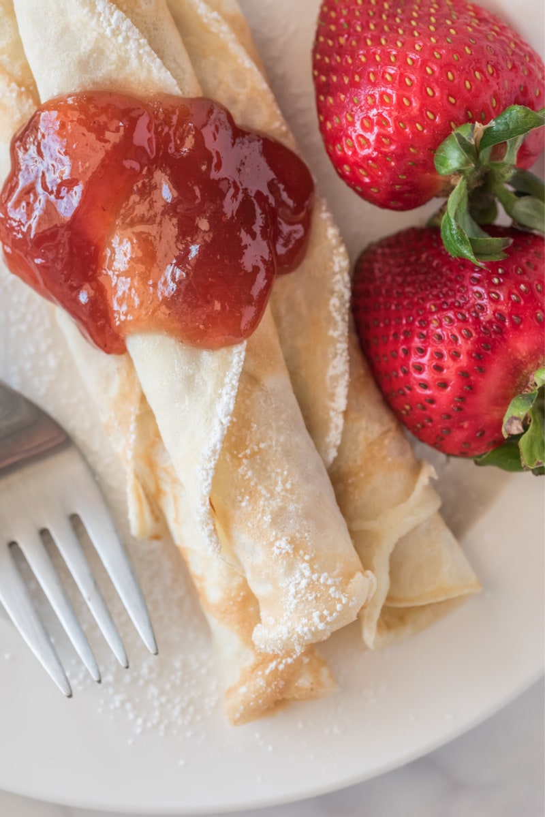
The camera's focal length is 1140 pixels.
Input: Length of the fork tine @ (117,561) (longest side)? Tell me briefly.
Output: Maybe 4.4 centimeters.
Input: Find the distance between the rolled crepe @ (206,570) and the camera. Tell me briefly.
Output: Approximately 26.7 centimeters.
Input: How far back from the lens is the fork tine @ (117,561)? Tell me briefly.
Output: Roughly 27.6 centimeters from the viewpoint.
